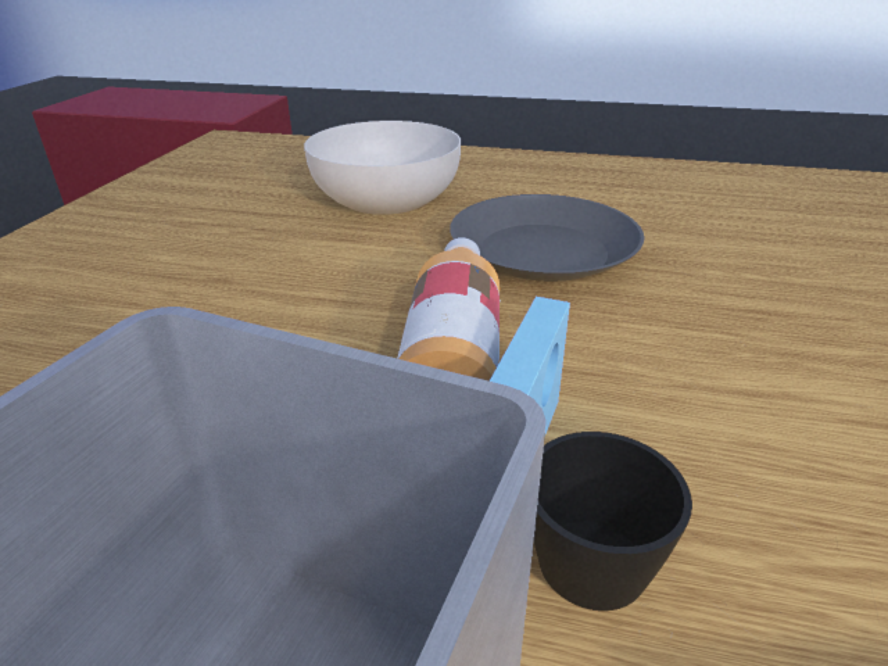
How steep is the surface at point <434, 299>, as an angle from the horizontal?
About 20°
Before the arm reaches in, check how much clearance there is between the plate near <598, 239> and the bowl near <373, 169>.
About 1.8 inches
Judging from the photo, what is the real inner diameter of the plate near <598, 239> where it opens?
About 6.7 inches
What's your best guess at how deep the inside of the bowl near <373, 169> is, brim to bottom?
About 2.4 inches
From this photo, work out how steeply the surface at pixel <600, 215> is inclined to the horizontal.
About 42°
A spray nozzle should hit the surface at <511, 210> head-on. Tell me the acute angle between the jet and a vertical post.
About 39°
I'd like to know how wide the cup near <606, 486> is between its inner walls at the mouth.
About 2.6 inches
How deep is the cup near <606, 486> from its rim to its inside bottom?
About 2.0 inches
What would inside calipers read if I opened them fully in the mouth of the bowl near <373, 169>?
About 6.5 inches
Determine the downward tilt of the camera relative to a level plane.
About 33°
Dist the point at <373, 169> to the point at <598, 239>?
About 9.0 inches
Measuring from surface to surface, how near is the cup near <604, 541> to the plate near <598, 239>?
About 8.8 inches
